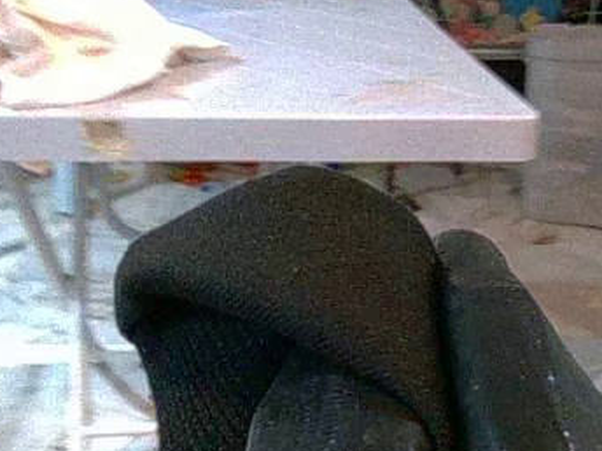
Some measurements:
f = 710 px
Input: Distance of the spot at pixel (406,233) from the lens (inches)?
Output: 3.6
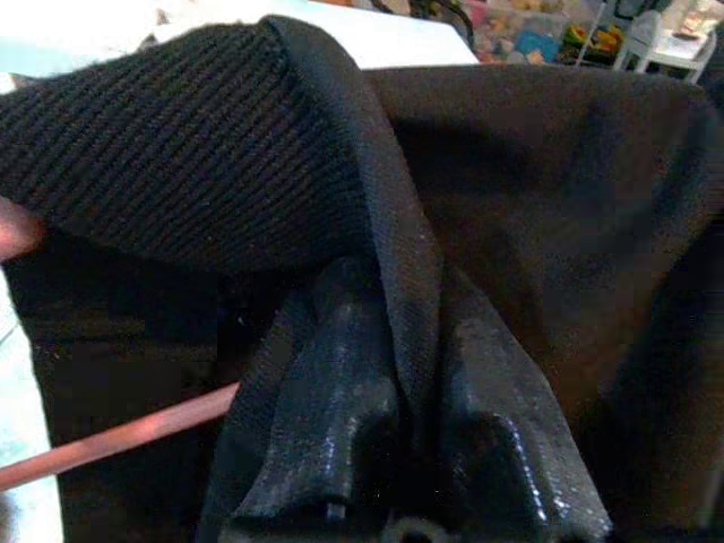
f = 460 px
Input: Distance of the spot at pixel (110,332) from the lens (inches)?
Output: 4.1
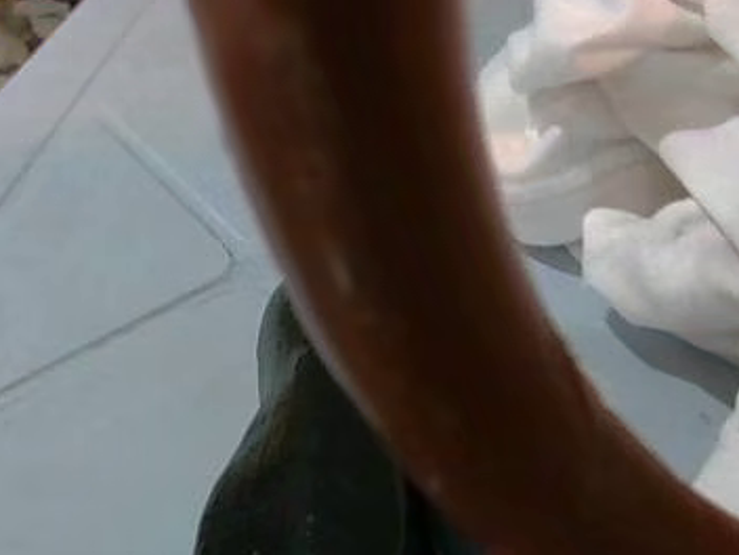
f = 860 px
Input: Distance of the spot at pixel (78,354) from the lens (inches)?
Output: 6.7
